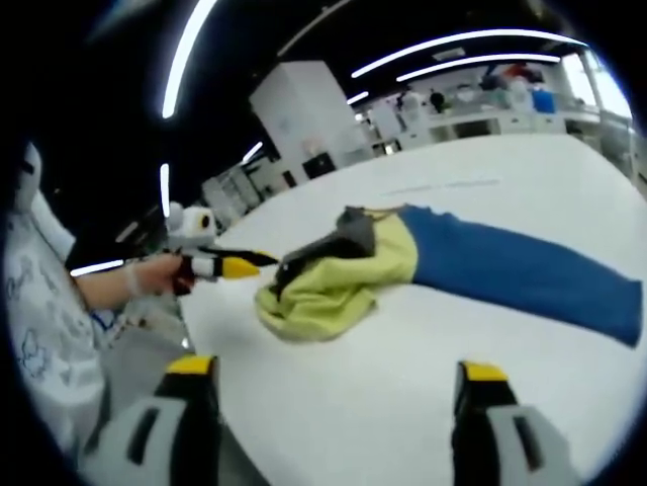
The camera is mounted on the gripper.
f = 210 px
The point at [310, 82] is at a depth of 233.5 centimeters.
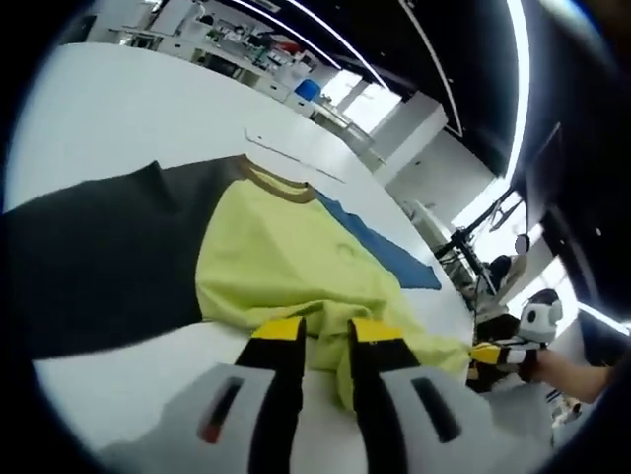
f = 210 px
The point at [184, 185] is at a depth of 16.6 centimeters.
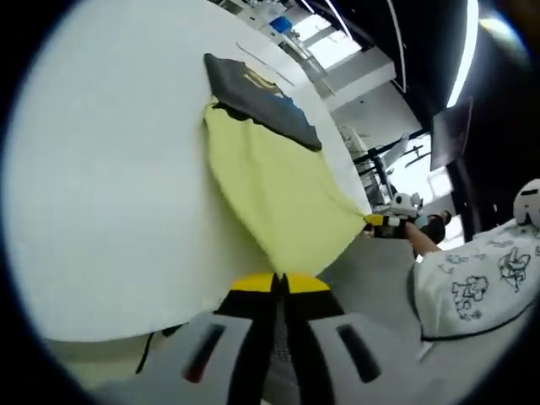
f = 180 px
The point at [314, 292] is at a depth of 8.7 centimeters.
